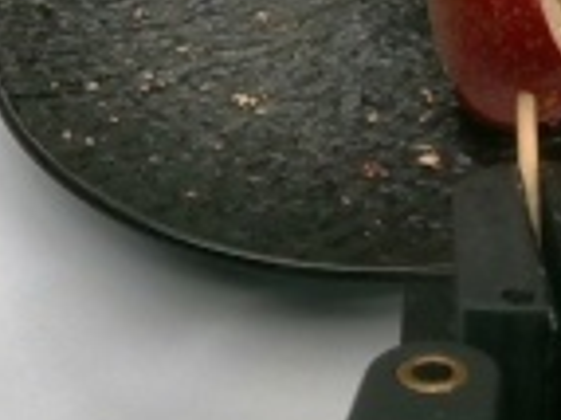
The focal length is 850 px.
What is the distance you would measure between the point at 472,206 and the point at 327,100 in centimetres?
13.7

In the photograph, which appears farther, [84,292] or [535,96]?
[84,292]

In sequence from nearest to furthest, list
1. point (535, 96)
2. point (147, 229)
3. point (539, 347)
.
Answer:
point (539, 347), point (535, 96), point (147, 229)

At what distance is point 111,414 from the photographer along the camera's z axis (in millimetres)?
184

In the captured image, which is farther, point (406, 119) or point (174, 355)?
point (406, 119)

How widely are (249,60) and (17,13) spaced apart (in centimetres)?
6.1

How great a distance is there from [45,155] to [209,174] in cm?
3.6

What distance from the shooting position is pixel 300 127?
0.728ft

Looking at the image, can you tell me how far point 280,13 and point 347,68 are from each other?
32 mm

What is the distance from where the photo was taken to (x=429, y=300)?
86mm

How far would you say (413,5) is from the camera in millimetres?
259

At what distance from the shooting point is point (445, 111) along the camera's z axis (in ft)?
0.737

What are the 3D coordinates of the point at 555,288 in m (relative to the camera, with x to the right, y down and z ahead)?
(0.028, 0.008, 0.084)

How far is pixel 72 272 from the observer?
0.685 feet

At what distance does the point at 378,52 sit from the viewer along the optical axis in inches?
9.60

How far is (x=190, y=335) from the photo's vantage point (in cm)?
19.5

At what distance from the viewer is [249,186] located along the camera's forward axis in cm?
20.2

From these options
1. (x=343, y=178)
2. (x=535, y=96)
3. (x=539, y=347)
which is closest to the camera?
(x=539, y=347)

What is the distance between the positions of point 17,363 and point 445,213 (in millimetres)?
97

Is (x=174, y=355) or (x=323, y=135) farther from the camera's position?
(x=323, y=135)

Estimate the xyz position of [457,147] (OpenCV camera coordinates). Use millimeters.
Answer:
(45, -16, 215)

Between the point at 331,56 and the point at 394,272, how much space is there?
8.9cm

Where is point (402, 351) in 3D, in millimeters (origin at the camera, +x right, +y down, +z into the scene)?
(11, 12, 75)
